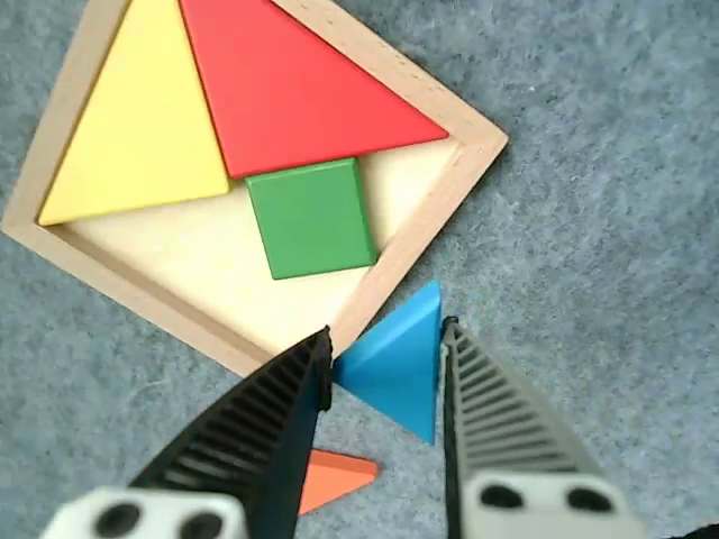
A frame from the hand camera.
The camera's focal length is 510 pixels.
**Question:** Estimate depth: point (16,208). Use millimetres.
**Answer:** The depth is 168 mm.

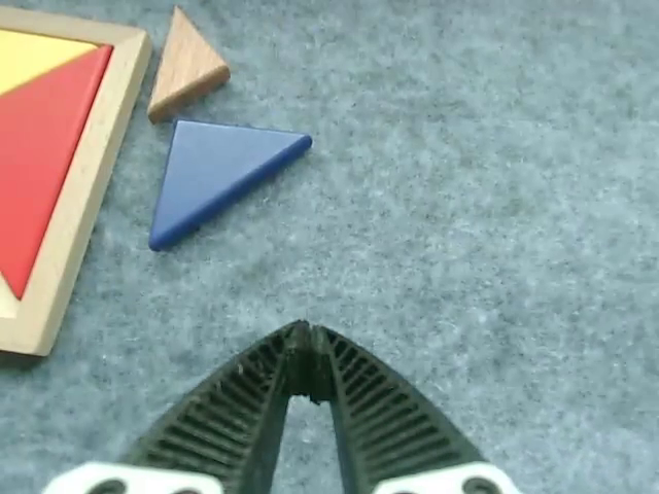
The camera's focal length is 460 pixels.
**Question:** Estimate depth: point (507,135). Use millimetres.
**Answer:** The depth is 176 mm.

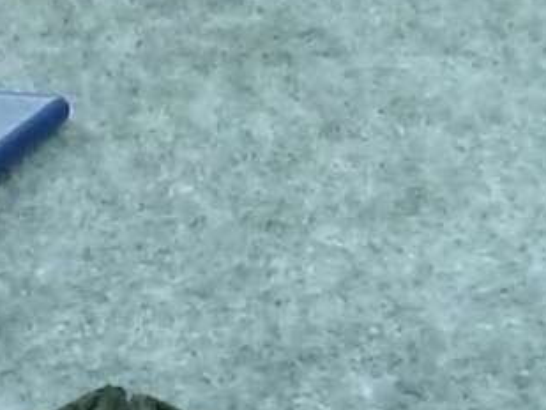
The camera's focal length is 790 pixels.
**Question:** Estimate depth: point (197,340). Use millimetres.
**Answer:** The depth is 156 mm.

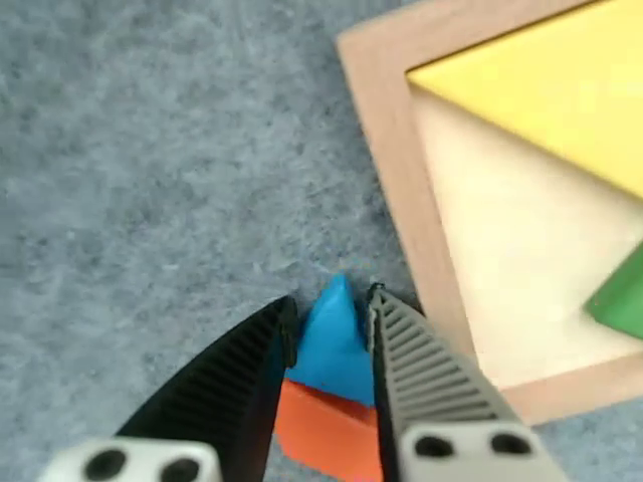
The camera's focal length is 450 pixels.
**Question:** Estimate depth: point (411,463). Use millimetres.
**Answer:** The depth is 69 mm.

